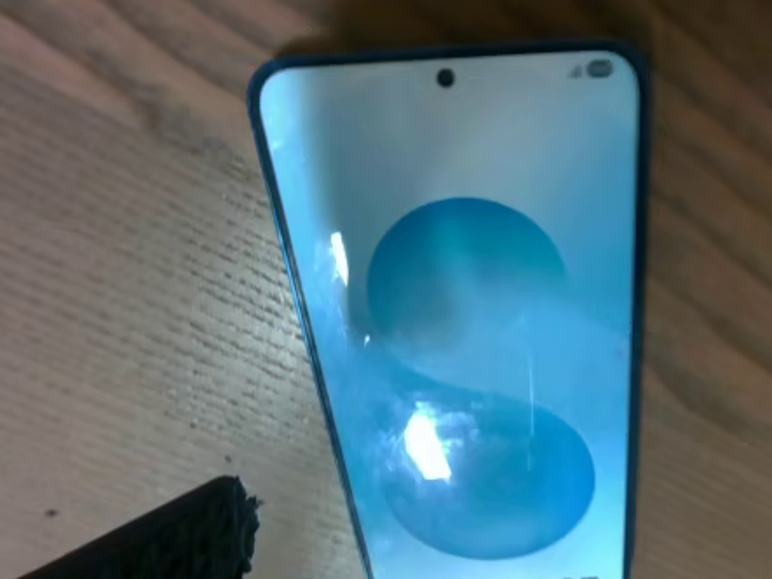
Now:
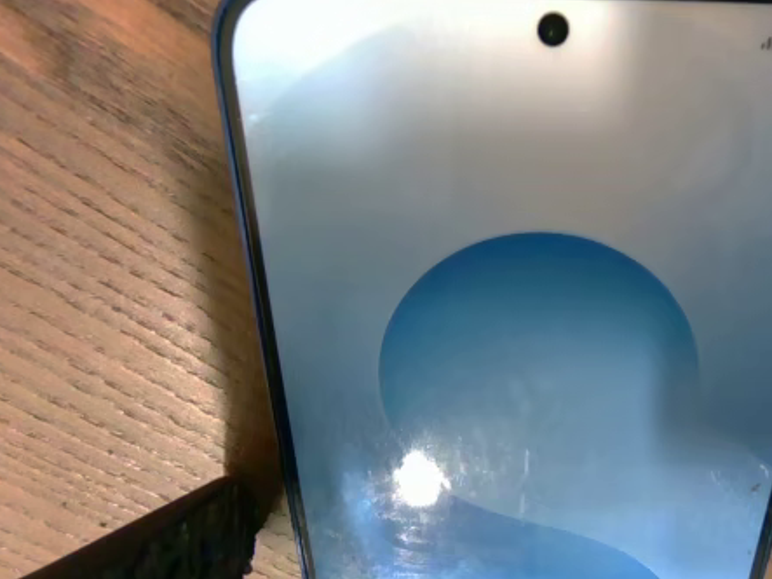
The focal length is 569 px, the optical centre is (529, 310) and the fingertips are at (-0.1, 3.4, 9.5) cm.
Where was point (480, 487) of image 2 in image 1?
[438, 368]
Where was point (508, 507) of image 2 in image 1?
[464, 383]
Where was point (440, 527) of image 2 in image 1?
[419, 399]
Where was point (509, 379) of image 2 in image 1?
[448, 289]
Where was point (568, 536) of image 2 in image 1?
[506, 400]
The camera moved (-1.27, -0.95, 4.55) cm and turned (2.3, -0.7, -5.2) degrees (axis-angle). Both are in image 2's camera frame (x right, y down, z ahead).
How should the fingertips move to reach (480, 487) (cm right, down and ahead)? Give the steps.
Same point in image 1: (438, 368)
Lens distortion: small
Without the rotation = (438, 368) rotated by (-2.3, 0.7, 5.2) degrees = (439, 383)
Shift in y = 383 - 487 = -104 px
Pixels from centre = 383 - 310 = 73 px
Depth = (focal length * move down - pixels from centre * move ahead) / shift = (569 * (-0.95) - 73 * 4.55) / (-104) = (-540.55 - 332.15) / (-104) = -872.7 / (-104) = 8.4 cm
Right of the camera = (x - centre x) * depth / focal length = (480 - 529) * 8.4 / 569 = -0.7 cm
Down from the camera = (y - centre y) * depth / focal length = (487 - 310) * 8.4 / 569 = 2.6 cm
Offset = (right, down, depth) - fingertips = (-0.7, 2.6, 8.4) - (-0.1, 3.4, 9.5) = (-0.6, -0.8, -1.1) cm
Between the fingers? maybe
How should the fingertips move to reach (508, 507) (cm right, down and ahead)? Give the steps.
Same point in image 1: (464, 383)
Lens distortion: small
Without the rotation = (464, 383) rotated by (-2.3, 0.7, 5.2) degrees = (463, 400)
Shift in y = 400 - 507 = -107 px
Pixels from centre = 400 - 310 = 90 px
Depth = (focal length * move down - pixels from centre * move ahead) / shift = (569 * (-0.95) - 90 * 4.55) / (-107) = (-540.55 - 409.5) / (-107) = -950.05 / (-107) = 8.9 cm
Right of the camera = (x - centre x) * depth / focal length = (508 - 529) * 8.9 / 569 = -0.3 cm
Down from the camera = (y - centre y) * depth / focal length = (507 - 310) * 8.9 / 569 = 3.1 cm
Offset = (right, down, depth) - fingertips = (-0.3, 3.1, 8.9) - (-0.1, 3.4, 9.5) = (-0.2, -0.3, -0.6) cm
Between the fingers? yes
